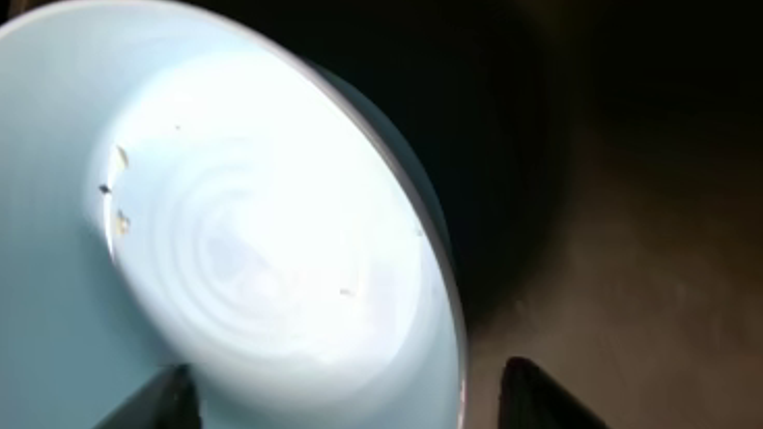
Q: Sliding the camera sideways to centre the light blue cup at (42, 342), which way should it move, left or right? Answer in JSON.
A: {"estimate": "left"}
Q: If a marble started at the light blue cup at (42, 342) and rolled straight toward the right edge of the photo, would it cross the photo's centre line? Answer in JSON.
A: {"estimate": "yes"}
